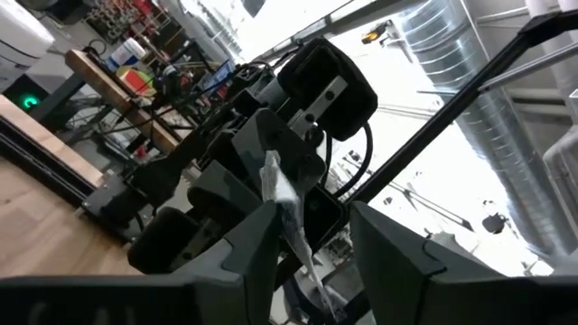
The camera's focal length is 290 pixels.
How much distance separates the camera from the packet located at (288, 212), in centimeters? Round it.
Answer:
About 10 centimeters.
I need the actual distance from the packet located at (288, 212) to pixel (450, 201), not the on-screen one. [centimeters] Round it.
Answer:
About 486 centimeters.
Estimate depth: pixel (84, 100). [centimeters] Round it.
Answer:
About 179 centimeters.
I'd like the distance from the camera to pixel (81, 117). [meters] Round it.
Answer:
About 2.10 meters.
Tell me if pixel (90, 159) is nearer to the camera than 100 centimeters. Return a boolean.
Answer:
False
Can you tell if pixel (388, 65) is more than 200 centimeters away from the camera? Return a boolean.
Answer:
True
